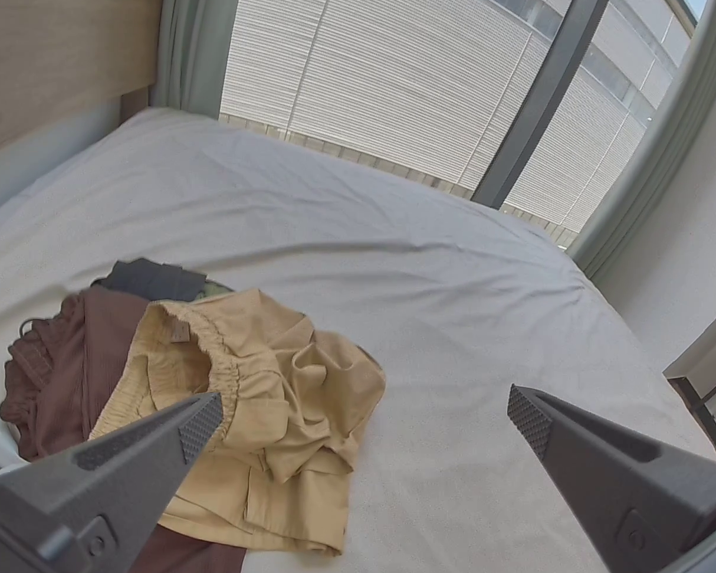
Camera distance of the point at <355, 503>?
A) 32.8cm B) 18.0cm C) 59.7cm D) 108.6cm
A
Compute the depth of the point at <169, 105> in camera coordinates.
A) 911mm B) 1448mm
A
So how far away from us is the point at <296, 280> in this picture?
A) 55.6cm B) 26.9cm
A
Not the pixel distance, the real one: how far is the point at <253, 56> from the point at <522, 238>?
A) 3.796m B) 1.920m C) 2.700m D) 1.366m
D
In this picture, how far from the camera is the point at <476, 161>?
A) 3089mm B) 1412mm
B
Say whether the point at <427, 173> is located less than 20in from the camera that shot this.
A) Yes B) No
B
